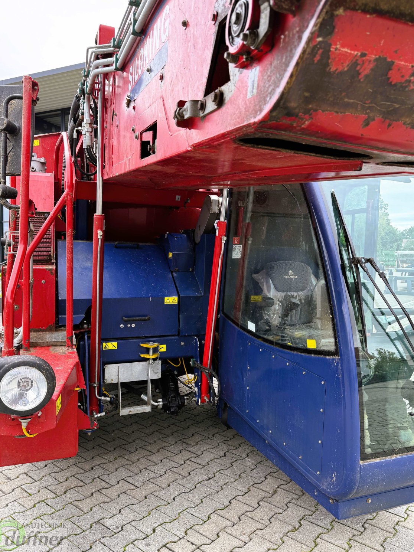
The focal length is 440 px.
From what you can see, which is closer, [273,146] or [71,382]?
[273,146]

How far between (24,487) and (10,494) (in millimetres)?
94

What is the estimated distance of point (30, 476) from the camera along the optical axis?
2.96m

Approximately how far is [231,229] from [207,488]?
5.89 feet

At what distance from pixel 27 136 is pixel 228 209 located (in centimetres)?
150

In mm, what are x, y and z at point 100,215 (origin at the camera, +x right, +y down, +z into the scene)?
(-696, -397, 2842)

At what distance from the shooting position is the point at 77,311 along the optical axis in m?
3.08

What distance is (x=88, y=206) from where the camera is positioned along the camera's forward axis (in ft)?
12.8

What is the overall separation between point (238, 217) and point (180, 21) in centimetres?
171

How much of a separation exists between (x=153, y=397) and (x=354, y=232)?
2984mm

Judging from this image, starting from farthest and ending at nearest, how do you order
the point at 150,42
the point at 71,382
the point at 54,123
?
the point at 54,123, the point at 71,382, the point at 150,42

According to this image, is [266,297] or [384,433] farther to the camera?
[266,297]

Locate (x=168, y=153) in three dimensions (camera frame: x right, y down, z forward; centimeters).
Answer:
(-14, -45, 159)

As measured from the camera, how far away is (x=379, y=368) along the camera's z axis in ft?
7.23

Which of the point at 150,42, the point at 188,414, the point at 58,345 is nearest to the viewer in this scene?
the point at 150,42

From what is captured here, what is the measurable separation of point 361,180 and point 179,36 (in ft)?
4.23

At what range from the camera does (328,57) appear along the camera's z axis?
2.97 ft

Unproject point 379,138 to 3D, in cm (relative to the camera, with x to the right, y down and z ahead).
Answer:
(42, -33, 107)

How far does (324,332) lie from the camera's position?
2.20m

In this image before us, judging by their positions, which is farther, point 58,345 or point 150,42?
point 58,345

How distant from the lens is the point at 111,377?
3224mm

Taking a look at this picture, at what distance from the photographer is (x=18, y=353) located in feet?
7.69

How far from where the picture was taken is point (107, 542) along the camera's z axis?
2.31m
